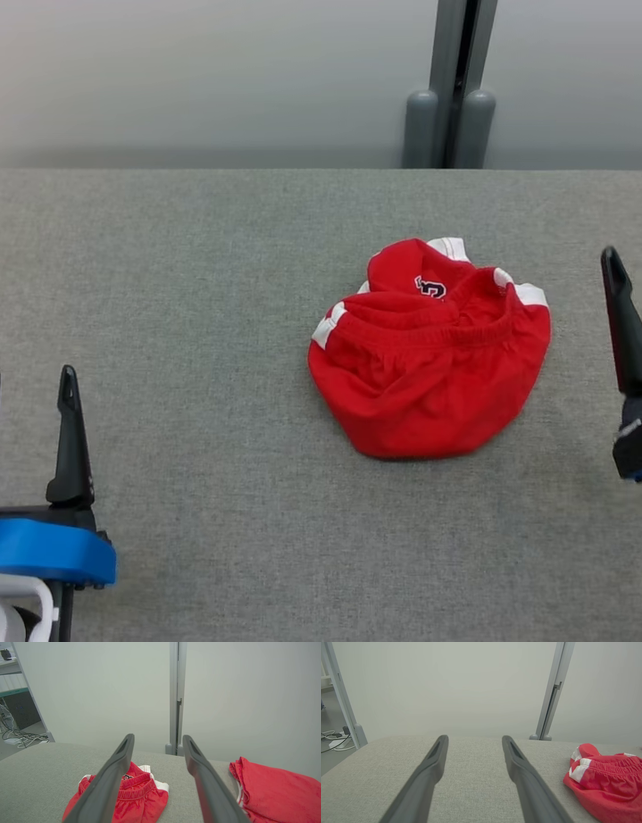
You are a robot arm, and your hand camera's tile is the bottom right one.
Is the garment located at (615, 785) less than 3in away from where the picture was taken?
no
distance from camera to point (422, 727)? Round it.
approximately 30in
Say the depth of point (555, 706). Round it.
approximately 26in
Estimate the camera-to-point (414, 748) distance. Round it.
approximately 15in
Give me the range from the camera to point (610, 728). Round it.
approximately 28in
